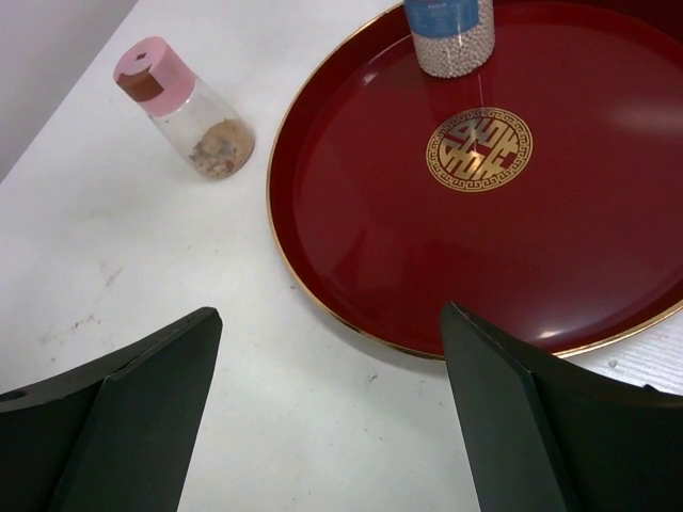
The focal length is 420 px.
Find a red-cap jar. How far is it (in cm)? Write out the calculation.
Location: (203, 127)
Edges: (161, 131), (207, 85)
Size in pixels = √((207 − 161)² + (131 − 85)²) = 65 px
Actual size ≈ 5.1 cm
Distance from the camera = focal length × actual size ÷ size in pixels = 420 × 5.1 ÷ 65 = 33.0 cm
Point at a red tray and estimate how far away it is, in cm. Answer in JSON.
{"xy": [553, 239], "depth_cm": 24.4}
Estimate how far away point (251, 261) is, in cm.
32.4
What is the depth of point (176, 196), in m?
0.386
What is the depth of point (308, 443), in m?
0.251
